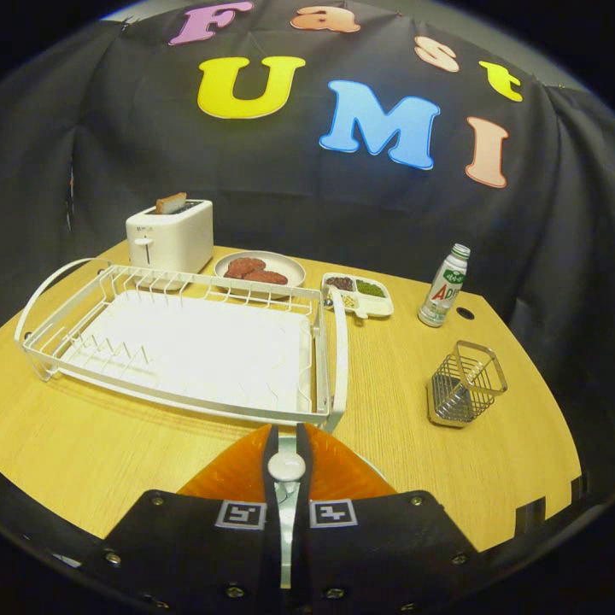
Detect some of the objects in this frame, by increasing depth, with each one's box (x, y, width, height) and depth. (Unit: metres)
1. metal wire basket: [427, 340, 81, 87], 0.364 m
2. white divided tray: [61, 290, 252, 122], 0.377 m
3. white dish rack: [14, 259, 334, 173], 0.387 m
4. white toaster: [126, 199, 88, 73], 0.457 m
5. bread slice: [155, 192, 32, 22], 0.475 m
6. white plate: [321, 272, 73, 46], 0.550 m
7. brown meat patty: [224, 257, 42, 21], 0.592 m
8. white plate: [214, 250, 92, 37], 0.620 m

